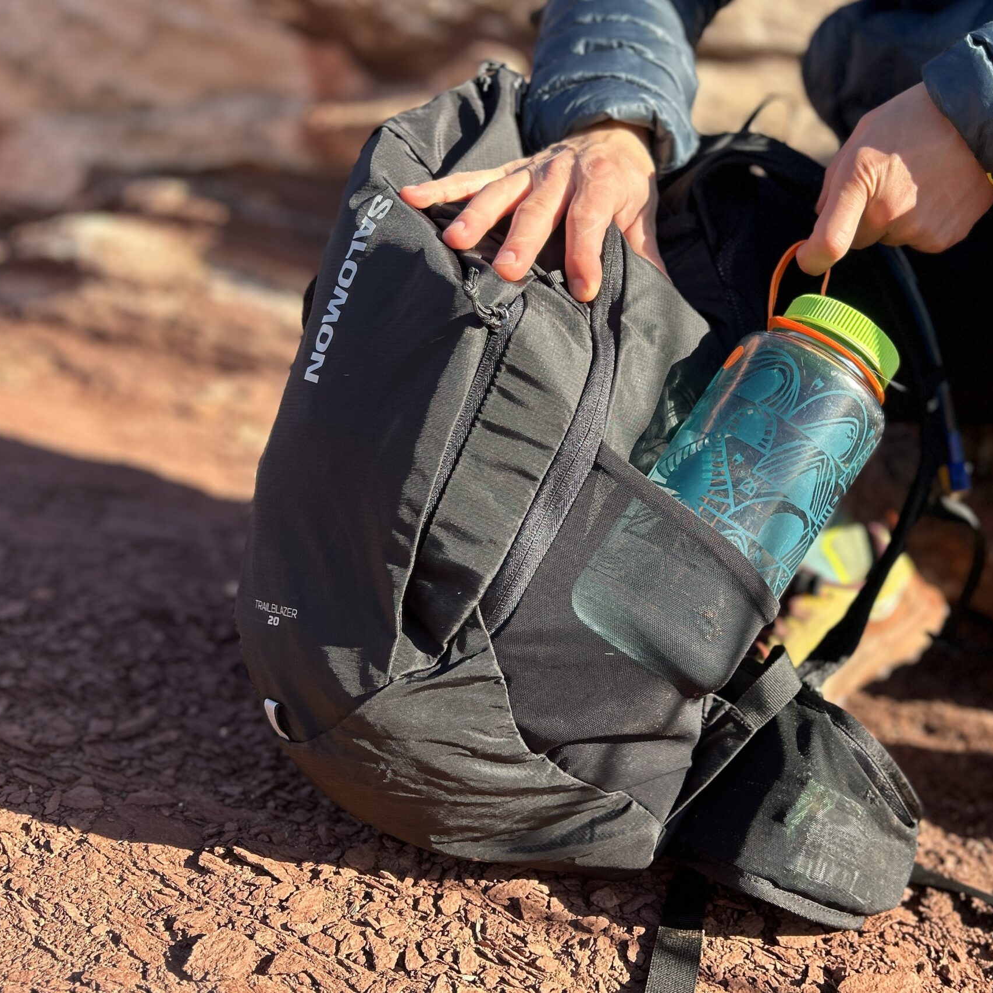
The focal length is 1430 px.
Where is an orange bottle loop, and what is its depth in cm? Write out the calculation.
Pixel: (812, 331)
Opposite edges: (773, 273), (882, 402)
Size in pixels = √((882 - 773)² + (402 - 273)²) = 169 px
True size ≈ 8.8 cm
Depth = focal length × true size / size in pixels = 1430 × 8.8 / 169 = 74.5 cm
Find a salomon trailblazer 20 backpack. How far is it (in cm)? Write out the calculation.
Pixel: (556, 551)
Opposite edges: (392, 120), (690, 983)
Size in pixels = √((690 - 392)² + (983 - 120)²) = 913 px
True size ≈ 43.8 cm
Depth = focal length × true size / size in pixels = 1430 × 43.8 / 913 = 68.6 cm
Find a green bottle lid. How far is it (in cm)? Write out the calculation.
Pixel: (848, 331)
Opposite edges: (796, 298), (897, 365)
Size in pixels = √((897 - 796)² + (365 - 298)²) = 121 px
True size ≈ 6.2 cm
Depth = focal length × true size / size in pixels = 1430 × 6.2 / 121 = 73.3 cm
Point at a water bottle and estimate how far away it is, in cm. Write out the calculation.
Pixel: (784, 432)
Opposite edges: (725, 536), (850, 307)
Size in pixels = √((850 - 725)² + (536 - 307)²) = 261 px
True size ≈ 13.3 cm
Depth = focal length × true size / size in pixels = 1430 × 13.3 / 261 = 72.9 cm
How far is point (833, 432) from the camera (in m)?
0.733
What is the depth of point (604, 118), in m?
0.809
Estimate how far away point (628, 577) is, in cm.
68.3
